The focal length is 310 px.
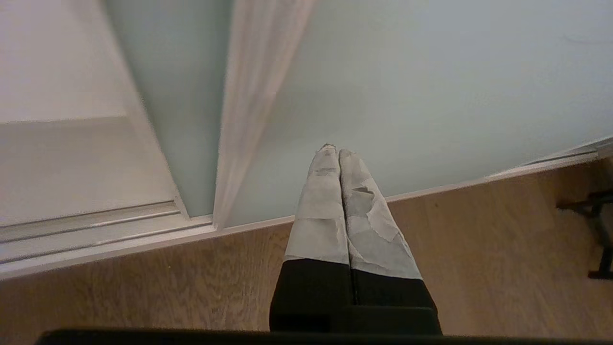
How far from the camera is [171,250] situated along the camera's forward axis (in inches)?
32.54

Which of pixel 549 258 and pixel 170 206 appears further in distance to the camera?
pixel 549 258

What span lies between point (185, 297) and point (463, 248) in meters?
0.969

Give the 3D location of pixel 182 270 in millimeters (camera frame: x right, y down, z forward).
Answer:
(-336, 260, 823)

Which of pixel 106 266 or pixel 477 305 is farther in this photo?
pixel 477 305

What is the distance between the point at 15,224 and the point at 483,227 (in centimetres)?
145.1

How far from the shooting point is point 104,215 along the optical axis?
73.4 cm

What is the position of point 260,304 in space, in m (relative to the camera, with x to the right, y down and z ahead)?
(-0.132, 0.369, 0.864)

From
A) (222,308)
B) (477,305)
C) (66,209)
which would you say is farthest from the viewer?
(477,305)

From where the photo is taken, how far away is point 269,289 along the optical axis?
0.884 m

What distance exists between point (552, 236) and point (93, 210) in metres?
1.610

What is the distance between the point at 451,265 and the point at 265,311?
0.685m

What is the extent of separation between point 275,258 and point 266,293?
0.337 ft

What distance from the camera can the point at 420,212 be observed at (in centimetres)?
115.2

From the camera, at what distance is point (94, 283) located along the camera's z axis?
749mm

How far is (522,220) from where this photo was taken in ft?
4.123

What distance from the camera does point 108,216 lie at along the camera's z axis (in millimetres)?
736

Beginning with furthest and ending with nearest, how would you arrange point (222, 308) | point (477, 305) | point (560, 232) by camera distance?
1. point (560, 232)
2. point (477, 305)
3. point (222, 308)

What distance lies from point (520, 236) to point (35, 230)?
5.156ft

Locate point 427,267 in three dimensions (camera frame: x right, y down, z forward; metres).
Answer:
(0.423, 0.328, 1.075)

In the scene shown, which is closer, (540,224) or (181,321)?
(181,321)

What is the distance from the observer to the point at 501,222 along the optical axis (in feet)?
4.033

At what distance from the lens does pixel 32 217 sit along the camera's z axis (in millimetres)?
682
